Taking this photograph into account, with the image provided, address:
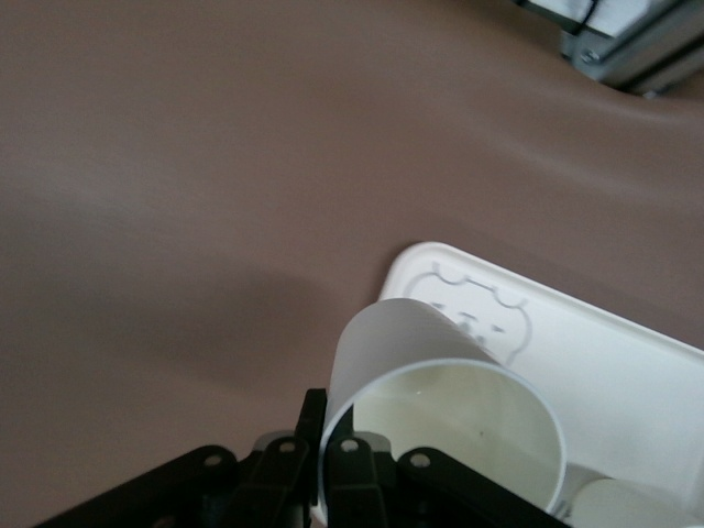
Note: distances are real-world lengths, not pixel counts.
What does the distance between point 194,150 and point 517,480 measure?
0.935 feet

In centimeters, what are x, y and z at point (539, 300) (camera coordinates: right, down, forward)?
(14.1, 2.5, 32.5)

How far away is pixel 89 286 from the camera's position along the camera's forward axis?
29.9 cm

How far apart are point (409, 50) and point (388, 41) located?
1.7 cm

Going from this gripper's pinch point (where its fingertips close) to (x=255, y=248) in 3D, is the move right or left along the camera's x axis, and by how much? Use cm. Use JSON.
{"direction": "left", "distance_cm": 6.2}

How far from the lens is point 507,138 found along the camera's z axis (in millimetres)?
331

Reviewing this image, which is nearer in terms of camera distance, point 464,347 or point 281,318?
point 464,347

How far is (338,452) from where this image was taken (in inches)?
4.64

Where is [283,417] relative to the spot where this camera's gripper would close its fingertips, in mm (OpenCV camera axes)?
(-42, 46, 145)

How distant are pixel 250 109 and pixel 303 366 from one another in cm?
19.3

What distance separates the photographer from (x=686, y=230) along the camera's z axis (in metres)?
0.34

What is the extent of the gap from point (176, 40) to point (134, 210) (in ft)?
0.42

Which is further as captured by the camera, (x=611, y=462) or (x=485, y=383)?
(x=611, y=462)

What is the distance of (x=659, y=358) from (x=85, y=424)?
1.426 feet

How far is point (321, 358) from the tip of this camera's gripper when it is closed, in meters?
0.15

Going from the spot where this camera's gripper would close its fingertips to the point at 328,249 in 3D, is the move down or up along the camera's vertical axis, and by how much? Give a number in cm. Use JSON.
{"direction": "up", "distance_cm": 7.7}

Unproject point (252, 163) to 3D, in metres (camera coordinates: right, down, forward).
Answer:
(-0.075, -0.077, 0.311)

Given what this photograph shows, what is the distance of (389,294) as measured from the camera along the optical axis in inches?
12.33

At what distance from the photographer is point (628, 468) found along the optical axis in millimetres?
333

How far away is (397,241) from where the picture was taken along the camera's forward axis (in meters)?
0.32

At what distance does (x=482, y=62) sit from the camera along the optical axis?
33.0 cm

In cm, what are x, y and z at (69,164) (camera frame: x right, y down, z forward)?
(-20.2, -7.4, 29.9)

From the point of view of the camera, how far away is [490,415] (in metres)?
0.17

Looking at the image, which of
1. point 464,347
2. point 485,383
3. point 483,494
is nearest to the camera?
point 483,494

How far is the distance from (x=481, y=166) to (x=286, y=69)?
0.538 feet

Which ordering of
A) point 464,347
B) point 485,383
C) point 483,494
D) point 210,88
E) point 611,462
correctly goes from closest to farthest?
point 483,494 → point 464,347 → point 485,383 → point 210,88 → point 611,462
